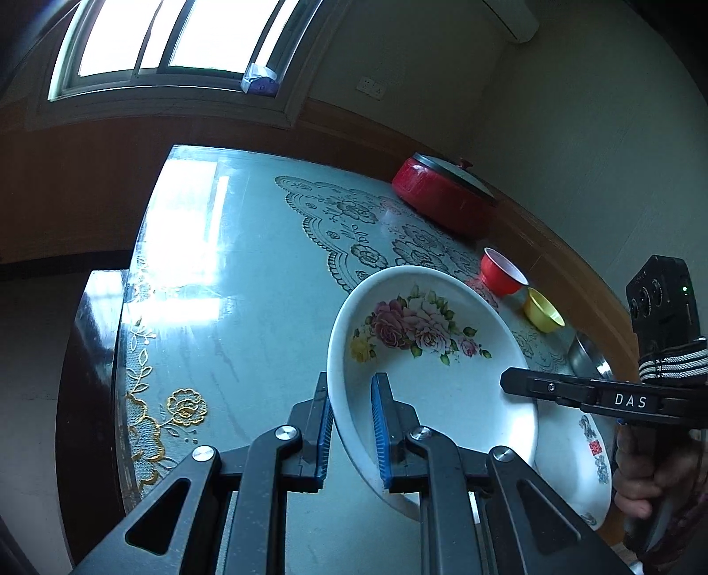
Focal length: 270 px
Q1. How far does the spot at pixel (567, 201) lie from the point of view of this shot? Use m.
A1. 1.056 metres.

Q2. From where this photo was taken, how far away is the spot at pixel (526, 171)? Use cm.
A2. 122.4 centimetres.

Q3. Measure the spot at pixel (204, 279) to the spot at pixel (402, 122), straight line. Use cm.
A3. 156.1 centimetres.

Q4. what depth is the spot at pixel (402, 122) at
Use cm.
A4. 129.1 centimetres.

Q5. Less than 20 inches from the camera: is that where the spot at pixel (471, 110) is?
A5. No.

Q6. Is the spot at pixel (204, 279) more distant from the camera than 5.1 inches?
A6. Yes.

